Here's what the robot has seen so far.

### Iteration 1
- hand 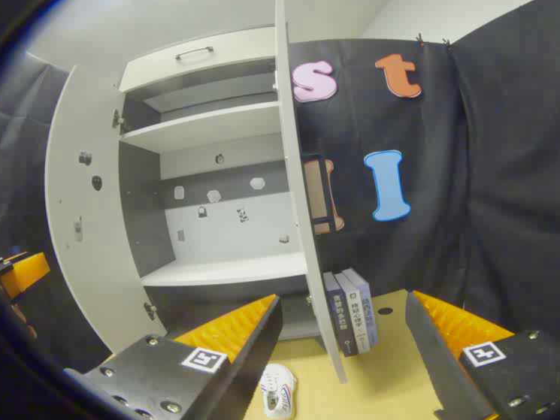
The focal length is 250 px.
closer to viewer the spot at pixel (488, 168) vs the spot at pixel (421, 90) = the spot at pixel (488, 168)

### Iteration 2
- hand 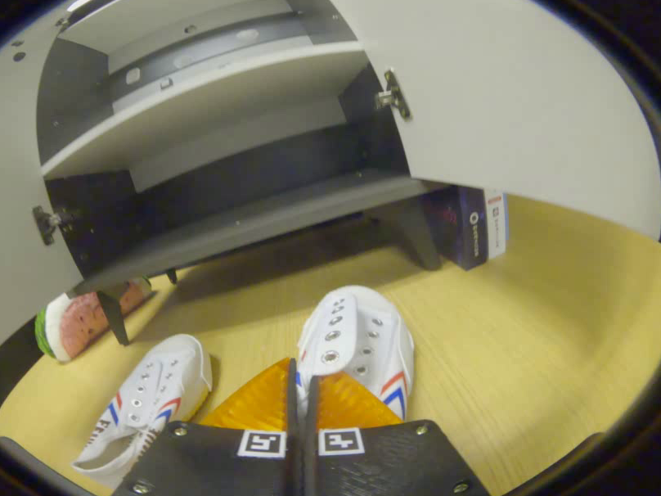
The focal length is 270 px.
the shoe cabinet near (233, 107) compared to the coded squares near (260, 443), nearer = the coded squares
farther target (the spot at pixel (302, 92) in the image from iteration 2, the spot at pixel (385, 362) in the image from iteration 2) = the spot at pixel (302, 92) in the image from iteration 2
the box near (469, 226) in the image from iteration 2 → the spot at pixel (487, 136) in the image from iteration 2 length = 16 centimeters

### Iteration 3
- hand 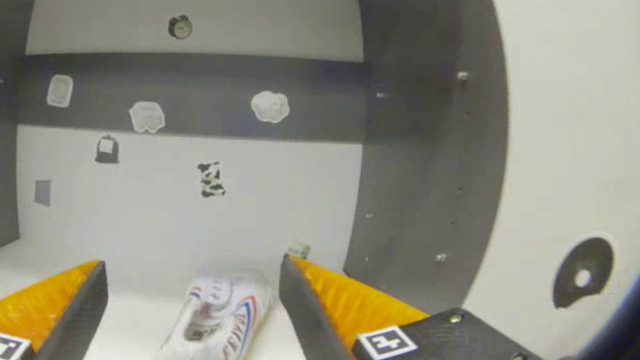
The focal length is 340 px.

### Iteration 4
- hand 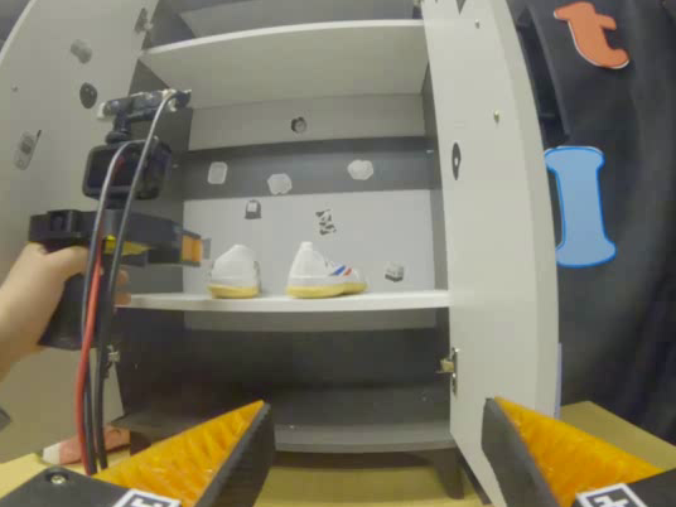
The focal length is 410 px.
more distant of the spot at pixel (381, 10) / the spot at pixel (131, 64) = the spot at pixel (381, 10)

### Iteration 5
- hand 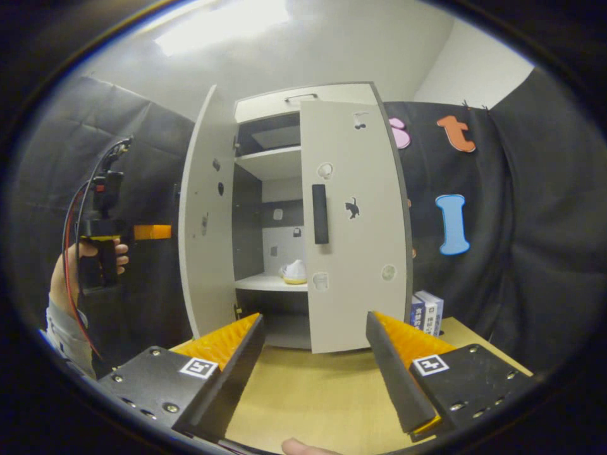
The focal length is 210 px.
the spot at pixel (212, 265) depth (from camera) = 46 centimeters
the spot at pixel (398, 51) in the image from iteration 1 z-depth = 81 centimeters
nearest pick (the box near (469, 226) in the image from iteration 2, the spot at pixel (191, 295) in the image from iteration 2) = the box near (469, 226) in the image from iteration 2
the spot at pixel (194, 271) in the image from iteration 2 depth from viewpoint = 53 centimeters
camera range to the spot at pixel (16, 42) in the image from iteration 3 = 27 centimeters
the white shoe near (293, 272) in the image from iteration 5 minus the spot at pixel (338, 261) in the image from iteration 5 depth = 10 centimeters
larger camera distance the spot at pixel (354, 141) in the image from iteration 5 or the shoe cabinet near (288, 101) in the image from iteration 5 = the shoe cabinet near (288, 101) in the image from iteration 5
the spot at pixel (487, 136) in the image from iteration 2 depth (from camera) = 14 centimeters
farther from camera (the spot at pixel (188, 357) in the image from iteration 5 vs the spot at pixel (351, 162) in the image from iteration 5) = the spot at pixel (351, 162) in the image from iteration 5
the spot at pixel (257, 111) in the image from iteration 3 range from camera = 41 centimeters
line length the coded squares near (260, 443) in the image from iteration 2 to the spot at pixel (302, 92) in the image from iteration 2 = 44 centimeters
